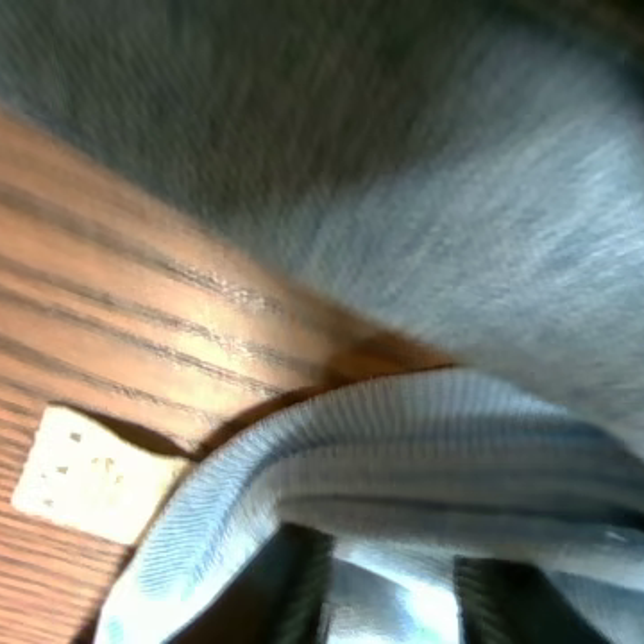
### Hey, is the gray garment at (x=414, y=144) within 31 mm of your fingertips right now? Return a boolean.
False

